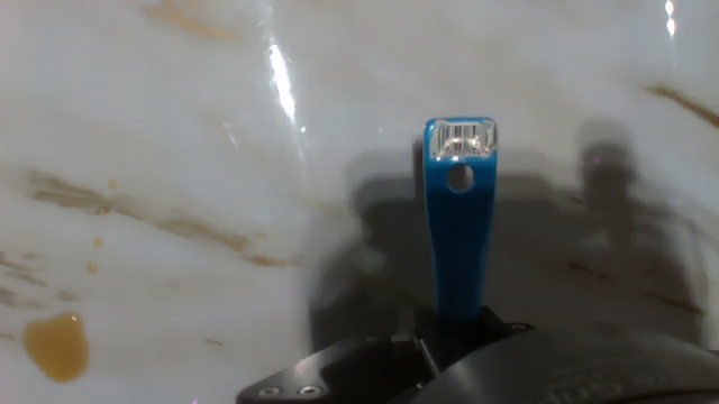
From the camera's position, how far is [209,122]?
0.775 ft

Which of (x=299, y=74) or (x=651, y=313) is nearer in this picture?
(x=299, y=74)

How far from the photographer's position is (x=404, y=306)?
0.838 feet

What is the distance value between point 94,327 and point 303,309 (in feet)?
0.325

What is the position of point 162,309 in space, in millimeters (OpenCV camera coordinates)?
(-98, 51, 245)

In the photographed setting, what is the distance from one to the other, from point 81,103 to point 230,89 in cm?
6.7

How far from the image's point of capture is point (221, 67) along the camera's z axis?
0.767 ft

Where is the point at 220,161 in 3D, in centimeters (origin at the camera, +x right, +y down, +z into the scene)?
(-6.9, -2.0, 23.9)

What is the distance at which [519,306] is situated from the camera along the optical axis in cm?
26.1

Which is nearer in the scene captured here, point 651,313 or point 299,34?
point 299,34

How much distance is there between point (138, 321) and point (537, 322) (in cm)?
19.8

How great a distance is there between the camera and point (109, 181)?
23.6cm

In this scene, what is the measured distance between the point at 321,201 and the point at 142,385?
0.126m

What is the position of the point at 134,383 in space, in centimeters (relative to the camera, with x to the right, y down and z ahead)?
(-11.3, 8.7, 24.9)

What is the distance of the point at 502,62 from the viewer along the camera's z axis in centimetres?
24.4

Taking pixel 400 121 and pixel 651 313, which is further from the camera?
pixel 651 313

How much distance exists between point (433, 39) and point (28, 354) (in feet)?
0.799

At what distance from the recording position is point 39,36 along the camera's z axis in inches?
8.91

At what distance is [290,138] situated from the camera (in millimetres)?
240

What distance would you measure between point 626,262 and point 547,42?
0.119 meters

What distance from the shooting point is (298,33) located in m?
0.235
